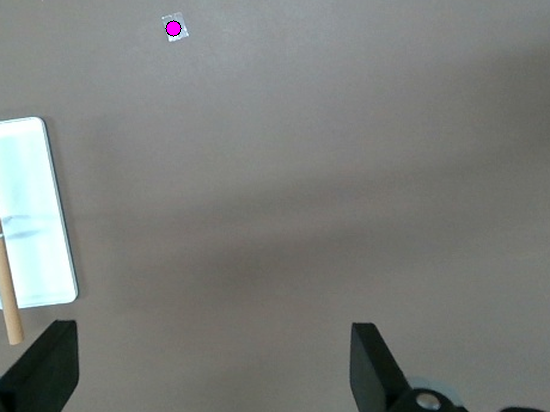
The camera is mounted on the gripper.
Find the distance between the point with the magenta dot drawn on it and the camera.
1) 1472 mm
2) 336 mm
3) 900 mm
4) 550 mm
4)
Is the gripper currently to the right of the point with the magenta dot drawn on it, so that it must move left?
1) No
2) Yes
2)
